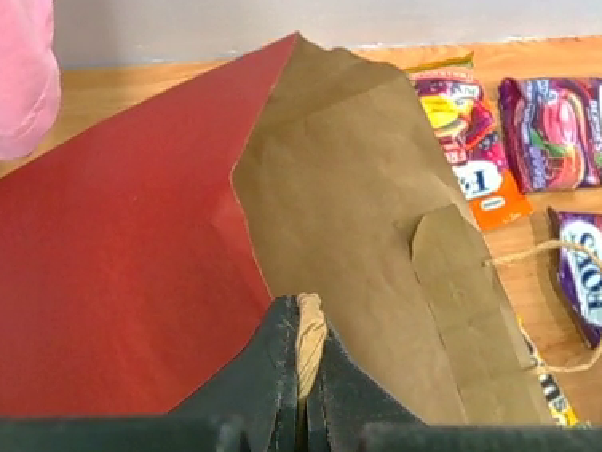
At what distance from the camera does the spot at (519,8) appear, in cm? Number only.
63.7

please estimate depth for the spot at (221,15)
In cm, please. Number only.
55.1

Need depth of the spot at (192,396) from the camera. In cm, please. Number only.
8.8

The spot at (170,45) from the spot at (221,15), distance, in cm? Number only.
5.9

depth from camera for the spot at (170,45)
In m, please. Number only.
0.576

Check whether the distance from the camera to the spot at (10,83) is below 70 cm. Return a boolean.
True

